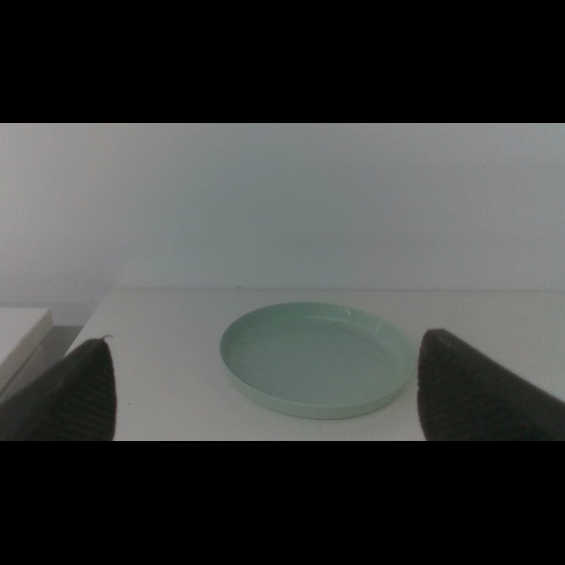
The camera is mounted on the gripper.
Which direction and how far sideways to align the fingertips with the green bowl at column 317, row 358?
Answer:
6.4 cm to the right
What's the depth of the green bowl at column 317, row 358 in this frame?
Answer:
Approx. 50.1 cm
